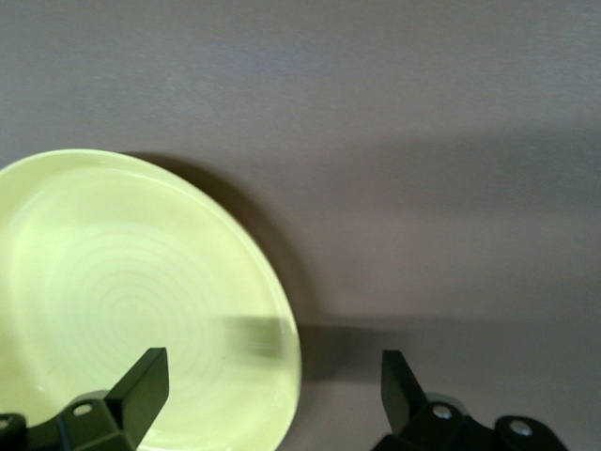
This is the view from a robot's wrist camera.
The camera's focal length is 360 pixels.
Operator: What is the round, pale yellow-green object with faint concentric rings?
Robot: A plate
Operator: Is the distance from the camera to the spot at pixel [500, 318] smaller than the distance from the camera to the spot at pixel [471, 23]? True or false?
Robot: false
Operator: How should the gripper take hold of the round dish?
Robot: Grip it gently by the rim.
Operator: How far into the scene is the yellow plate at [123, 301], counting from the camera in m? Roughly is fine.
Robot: 0.18 metres
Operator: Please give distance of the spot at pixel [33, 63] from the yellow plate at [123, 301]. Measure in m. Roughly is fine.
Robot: 0.12 metres
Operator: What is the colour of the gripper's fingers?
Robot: The gripper's fingers are black.
